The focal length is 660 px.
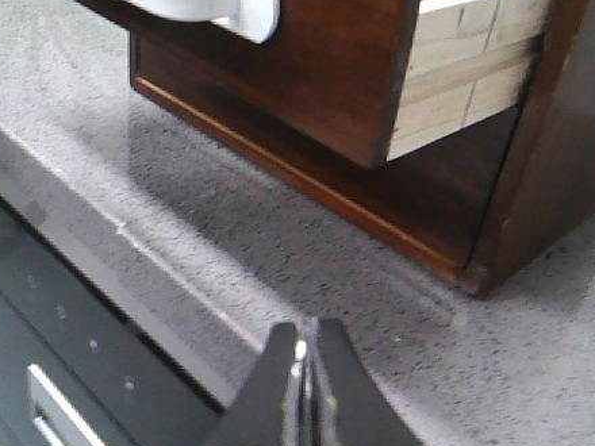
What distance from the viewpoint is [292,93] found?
0.271 metres

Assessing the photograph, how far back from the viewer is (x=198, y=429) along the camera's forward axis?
430mm

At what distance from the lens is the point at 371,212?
16.08 inches

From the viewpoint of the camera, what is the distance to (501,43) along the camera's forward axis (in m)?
0.282

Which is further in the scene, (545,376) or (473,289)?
(473,289)

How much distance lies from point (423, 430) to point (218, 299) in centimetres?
12.4

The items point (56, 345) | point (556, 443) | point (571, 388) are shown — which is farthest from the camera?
point (56, 345)

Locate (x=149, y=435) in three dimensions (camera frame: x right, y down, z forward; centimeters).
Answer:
(-10.7, 15.4, 49.3)

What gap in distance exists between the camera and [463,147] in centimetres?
34.6

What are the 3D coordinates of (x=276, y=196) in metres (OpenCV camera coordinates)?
(-0.014, -0.018, 0.441)

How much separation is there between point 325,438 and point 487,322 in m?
0.297

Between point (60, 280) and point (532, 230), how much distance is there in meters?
0.354

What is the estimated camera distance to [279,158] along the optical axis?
17.61 inches

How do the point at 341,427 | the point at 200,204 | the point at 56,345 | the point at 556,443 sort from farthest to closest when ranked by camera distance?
the point at 56,345 → the point at 200,204 → the point at 556,443 → the point at 341,427

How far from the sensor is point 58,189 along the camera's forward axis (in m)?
0.446

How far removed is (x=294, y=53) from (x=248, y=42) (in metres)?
0.028

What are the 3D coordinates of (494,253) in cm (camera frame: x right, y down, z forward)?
(10.6, 1.6, 35.7)

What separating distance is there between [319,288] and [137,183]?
0.492 feet

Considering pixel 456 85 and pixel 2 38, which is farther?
pixel 2 38

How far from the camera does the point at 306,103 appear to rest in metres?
0.268

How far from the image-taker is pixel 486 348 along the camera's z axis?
0.343m

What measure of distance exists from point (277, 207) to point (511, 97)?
17.1 cm

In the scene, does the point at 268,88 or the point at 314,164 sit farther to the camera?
the point at 314,164
